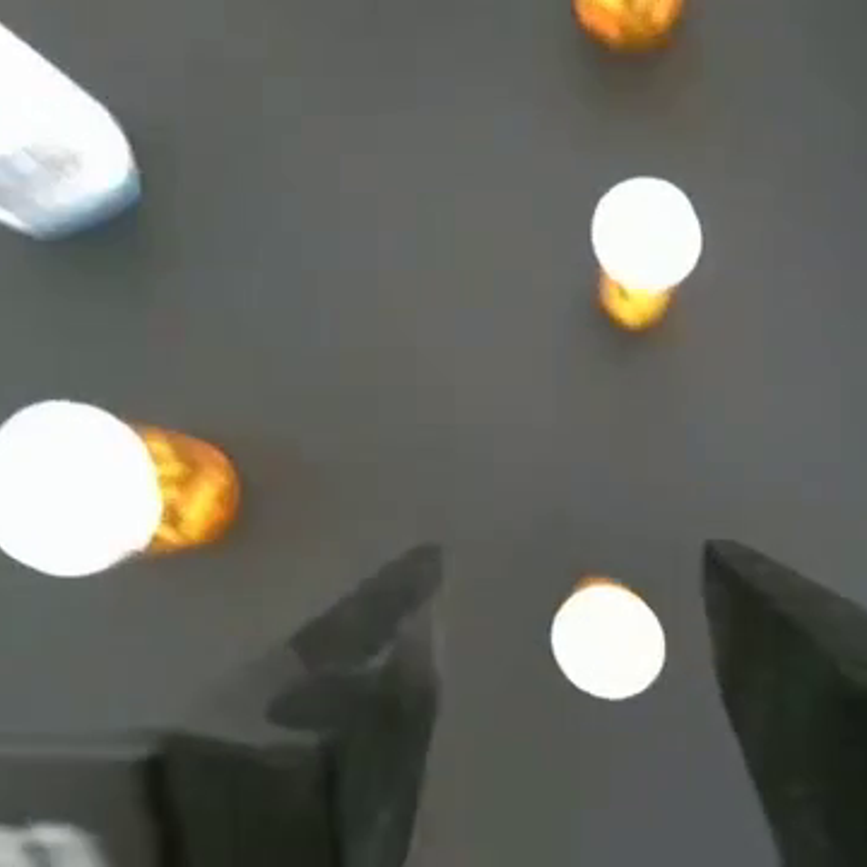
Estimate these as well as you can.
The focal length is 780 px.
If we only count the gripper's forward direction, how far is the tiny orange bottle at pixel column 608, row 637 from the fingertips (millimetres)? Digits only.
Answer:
72
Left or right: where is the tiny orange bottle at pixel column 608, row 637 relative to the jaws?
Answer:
right
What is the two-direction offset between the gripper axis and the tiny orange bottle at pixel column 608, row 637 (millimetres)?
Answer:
right by 17; down by 62
